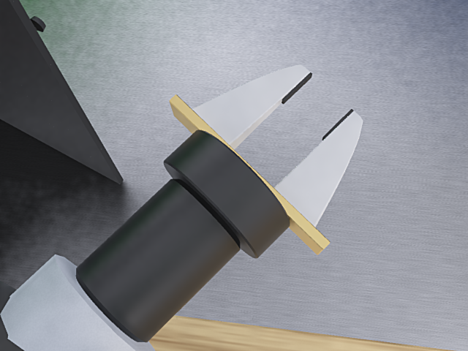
For the spot at [327, 106] versus the spot at [109, 306], the deeper object is the spot at [327, 106].
The distance from the camera to the spot at [283, 156] is 1.38 m.
The depth of the spot at [89, 341] is 0.27 m.
The camera sees the spot at [196, 297] at a depth of 1.25 m.
The camera's distance to the spot at [168, 1] comes out to 1.62 m.
As the crow flies, the spot at [327, 106] to the spot at [109, 306] is 1.22 m.
The photo places the spot at [320, 205] at a depth of 0.31 m.
